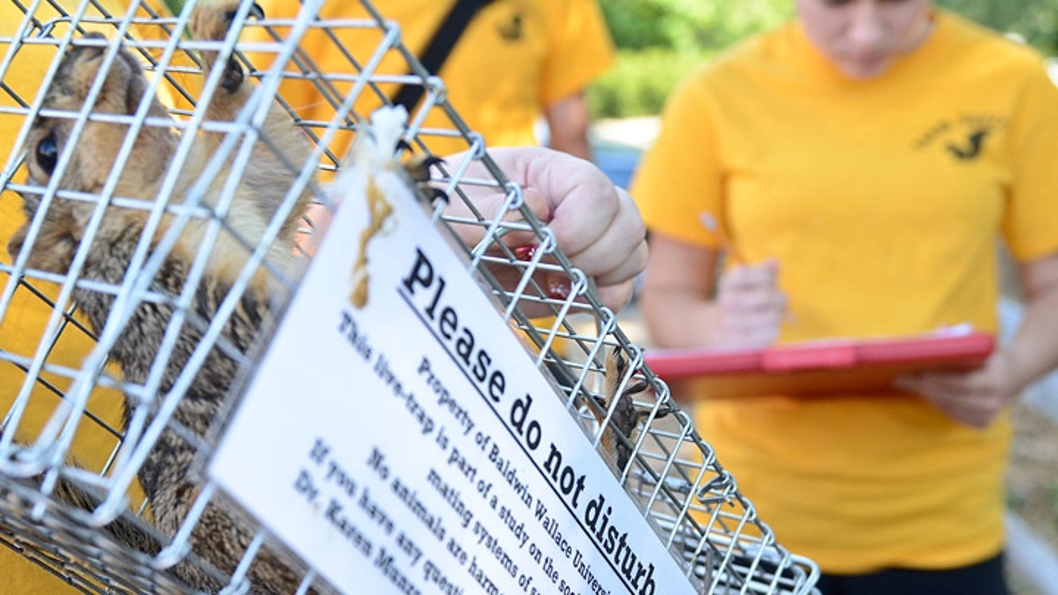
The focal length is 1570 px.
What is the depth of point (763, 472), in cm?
171.8
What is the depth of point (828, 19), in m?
1.672
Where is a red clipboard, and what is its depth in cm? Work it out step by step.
Position in the image: (817, 363)
Opposite edges: (659, 375), (991, 351)
Size in the image = √((991 − 659)² + (375 − 351)²) = 333 px
True size ≈ 31.0 cm
Depth = focal length × true size ÷ size in the image = 1570 × 31.0 ÷ 333 = 146.2 cm
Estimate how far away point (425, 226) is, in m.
0.898
